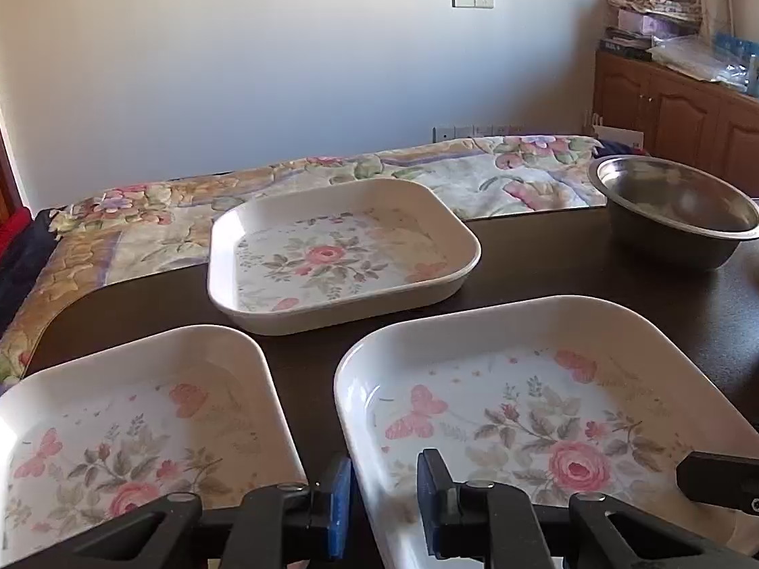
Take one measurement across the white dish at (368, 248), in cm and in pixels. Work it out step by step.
True size ≈ 14.8 cm
Edges: (208, 277), (470, 231)
Apparent size = √((470 - 208)² + (277 - 231)²) = 266 px
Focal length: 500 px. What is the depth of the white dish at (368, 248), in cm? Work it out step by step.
Depth = focal length × true size / apparent size = 500 × 14.8 / 266 = 27.8 cm
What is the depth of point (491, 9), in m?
1.644
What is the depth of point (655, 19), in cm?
147.2
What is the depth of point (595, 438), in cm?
18.4
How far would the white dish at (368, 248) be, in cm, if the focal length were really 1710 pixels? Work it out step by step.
Depth = focal length × true size / apparent size = 1710 × 14.8 / 266 = 95.1 cm
